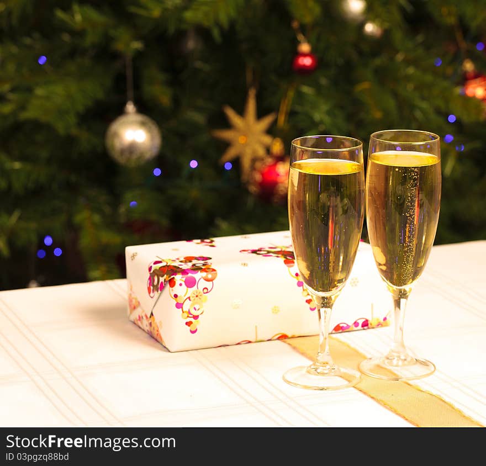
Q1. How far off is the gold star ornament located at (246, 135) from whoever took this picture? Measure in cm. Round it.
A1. 171 cm

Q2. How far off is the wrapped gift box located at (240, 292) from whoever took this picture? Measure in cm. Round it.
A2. 103 cm

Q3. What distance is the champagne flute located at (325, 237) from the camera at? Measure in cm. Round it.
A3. 95 cm

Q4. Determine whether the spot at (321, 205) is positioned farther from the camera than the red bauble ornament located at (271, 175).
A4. nope

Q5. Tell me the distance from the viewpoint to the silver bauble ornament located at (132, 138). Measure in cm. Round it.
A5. 159 cm

